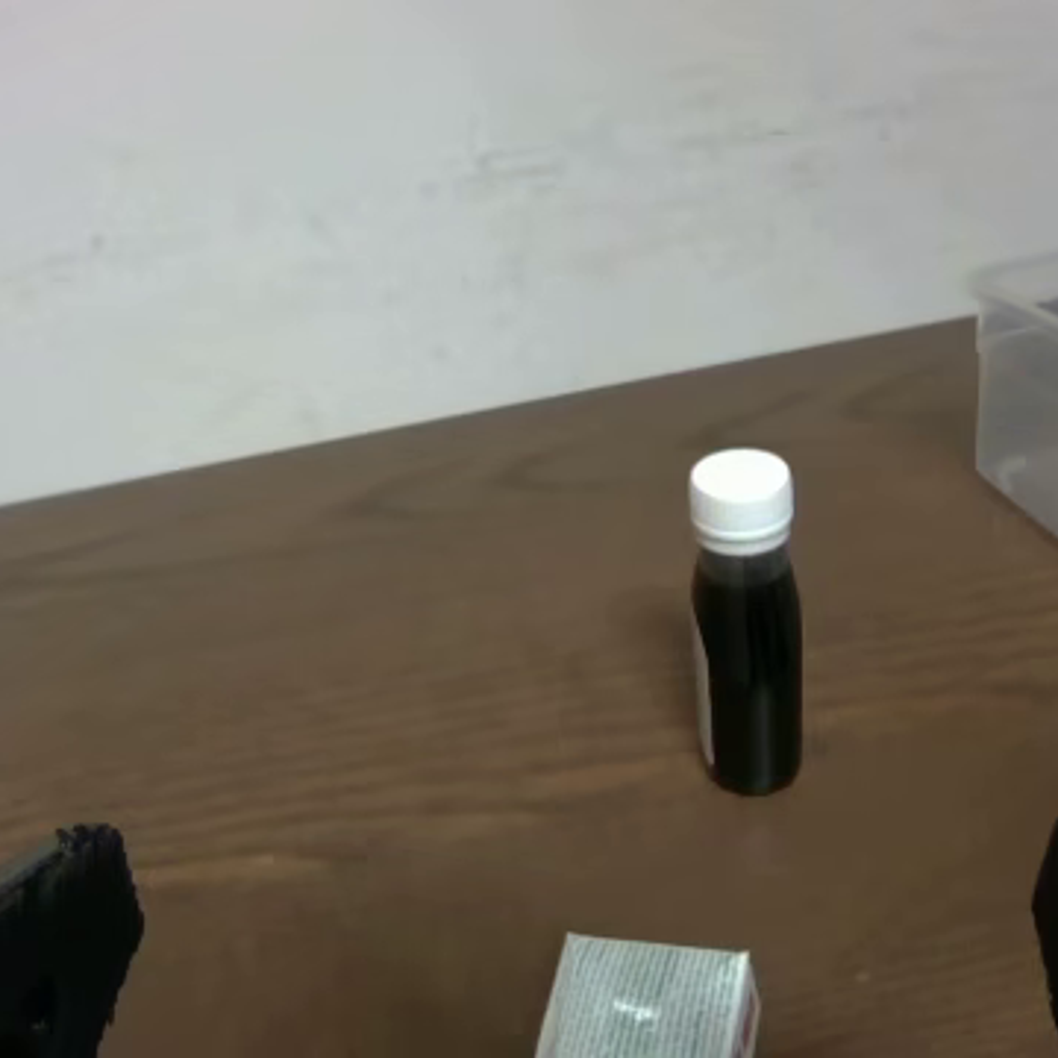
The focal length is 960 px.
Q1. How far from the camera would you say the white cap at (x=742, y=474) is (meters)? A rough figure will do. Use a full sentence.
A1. The white cap at (x=742, y=474) sits 0.28 m from the camera.

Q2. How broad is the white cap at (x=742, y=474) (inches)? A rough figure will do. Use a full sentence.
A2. Width-wise, the white cap at (x=742, y=474) comes in at 1 in.

